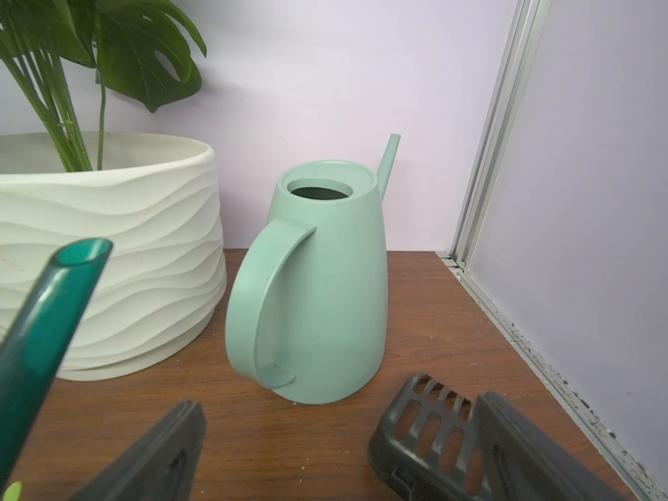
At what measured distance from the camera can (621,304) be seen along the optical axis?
27.9cm

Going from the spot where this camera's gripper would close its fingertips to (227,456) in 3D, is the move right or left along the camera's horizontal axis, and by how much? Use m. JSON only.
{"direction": "left", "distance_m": 0.076}

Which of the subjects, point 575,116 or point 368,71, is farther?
point 368,71

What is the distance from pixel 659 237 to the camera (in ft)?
0.827

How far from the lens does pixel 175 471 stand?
80 mm

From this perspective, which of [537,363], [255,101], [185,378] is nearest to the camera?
[185,378]

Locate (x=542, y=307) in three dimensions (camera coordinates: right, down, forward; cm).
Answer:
(26.4, 6.7, 36.3)

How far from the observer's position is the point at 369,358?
24.1 cm

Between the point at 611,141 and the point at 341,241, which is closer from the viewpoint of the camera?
the point at 341,241

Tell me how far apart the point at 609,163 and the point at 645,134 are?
3.4 centimetres

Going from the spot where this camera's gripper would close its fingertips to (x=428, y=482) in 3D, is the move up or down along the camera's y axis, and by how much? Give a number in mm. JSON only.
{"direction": "down", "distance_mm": 77}

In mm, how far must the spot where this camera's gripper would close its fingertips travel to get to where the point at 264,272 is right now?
88

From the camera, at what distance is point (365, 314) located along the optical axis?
0.723 feet

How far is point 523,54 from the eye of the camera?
39.4 centimetres

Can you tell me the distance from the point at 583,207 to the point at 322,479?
0.365 metres

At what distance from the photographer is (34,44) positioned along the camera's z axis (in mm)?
202

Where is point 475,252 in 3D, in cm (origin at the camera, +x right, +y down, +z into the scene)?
(24.6, 0.3, 49.6)

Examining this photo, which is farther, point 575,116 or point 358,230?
point 575,116

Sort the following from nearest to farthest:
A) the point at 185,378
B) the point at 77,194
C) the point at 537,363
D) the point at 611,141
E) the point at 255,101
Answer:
the point at 77,194 → the point at 185,378 → the point at 611,141 → the point at 537,363 → the point at 255,101

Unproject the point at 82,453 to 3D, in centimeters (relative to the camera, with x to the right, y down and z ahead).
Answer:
(-18.5, 13.9, 20.0)

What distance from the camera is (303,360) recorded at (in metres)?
0.208

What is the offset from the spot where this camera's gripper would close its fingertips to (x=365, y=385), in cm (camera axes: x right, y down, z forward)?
(3.1, 6.4, 16.3)

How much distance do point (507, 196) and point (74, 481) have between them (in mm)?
547

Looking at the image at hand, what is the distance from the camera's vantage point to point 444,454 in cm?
17.9

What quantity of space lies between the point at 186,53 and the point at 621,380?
0.546 metres

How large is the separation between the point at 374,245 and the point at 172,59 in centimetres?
30.9

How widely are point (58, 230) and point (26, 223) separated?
0.015m
